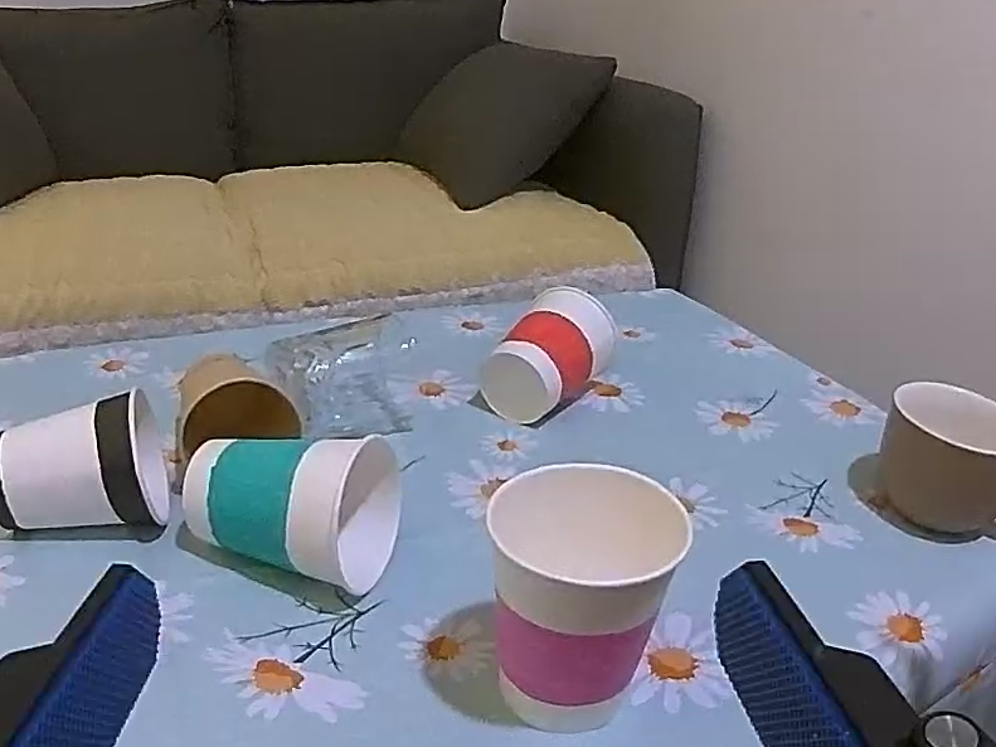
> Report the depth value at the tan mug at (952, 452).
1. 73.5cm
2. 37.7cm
2.
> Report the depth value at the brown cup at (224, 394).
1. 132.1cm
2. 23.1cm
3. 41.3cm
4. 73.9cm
3.
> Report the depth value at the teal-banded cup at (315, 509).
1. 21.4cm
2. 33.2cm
2.
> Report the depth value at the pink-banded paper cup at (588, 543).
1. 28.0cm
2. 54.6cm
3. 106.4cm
1.
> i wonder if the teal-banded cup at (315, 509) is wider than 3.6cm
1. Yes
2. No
1.
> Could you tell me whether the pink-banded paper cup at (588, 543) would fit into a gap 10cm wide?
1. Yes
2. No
1.
